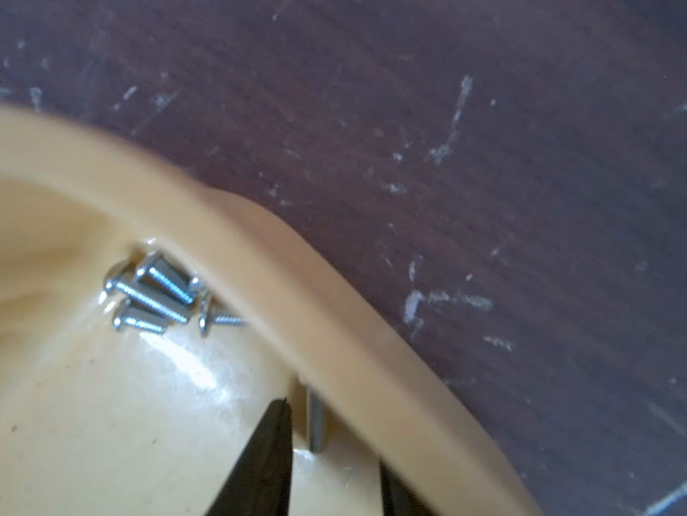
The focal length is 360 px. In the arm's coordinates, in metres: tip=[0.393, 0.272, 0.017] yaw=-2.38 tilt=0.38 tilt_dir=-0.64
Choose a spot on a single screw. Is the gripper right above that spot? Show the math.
Single screw: pixel (317, 423)
Where the gripper would land: (331, 419)
Error right in the picture ≈ -0.004 m
Error up in the picture ≈ -0.001 m
Picture right, in the arm's axes = (cos(yaw), sin(yaw)) = (cos(-2.38), sin(-2.38)) = (-0.724, -0.690)
Picture up, in the arm's axes = (-sin(yaw), cos(yaw)) = (0.690, -0.724)
Move = error right * picture right + error up * picture up = -0.004 * (-0.724, -0.690) + (-0.001) * (0.690, -0.724) = (0.002, 0.003) m
Goal = tip + move = (0.393, 0.272) + (0.002, 0.003) = (0.395, 0.275) m
Distance to move = sqrt(0.002^2 + 0.003^2) = 0.004 m
Lined up (within 0.02 m)? 0.004 < 0.02, so yes
